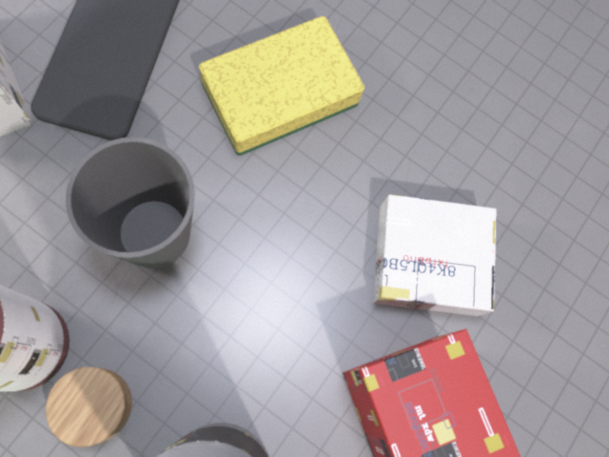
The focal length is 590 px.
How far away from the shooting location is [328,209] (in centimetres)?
46.3

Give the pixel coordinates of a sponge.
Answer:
[281, 85]

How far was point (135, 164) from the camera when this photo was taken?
394 mm

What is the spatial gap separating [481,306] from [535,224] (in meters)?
0.100

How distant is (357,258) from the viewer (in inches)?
17.89

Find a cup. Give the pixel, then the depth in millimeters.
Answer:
(132, 202), 437 millimeters

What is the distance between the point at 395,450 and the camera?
348 mm

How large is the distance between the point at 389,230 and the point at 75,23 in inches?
11.83

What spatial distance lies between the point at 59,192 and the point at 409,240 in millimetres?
264

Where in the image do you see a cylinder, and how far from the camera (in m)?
(88,406), 0.385 m

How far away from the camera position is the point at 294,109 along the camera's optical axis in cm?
44.9

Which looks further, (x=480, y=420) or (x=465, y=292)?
(x=465, y=292)

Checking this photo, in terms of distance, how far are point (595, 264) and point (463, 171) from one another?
0.126 meters

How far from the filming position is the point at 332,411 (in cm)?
42.4

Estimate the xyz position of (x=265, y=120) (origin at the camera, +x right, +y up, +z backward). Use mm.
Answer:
(-30, 81, -444)

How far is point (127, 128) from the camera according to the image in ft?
1.502

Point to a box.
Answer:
(436, 256)

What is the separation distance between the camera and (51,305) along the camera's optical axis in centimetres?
42.6

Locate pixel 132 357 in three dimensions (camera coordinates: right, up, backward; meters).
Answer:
(-0.122, -0.092, -0.421)

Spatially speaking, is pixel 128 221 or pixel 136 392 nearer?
pixel 136 392

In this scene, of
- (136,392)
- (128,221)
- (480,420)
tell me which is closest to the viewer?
(480,420)
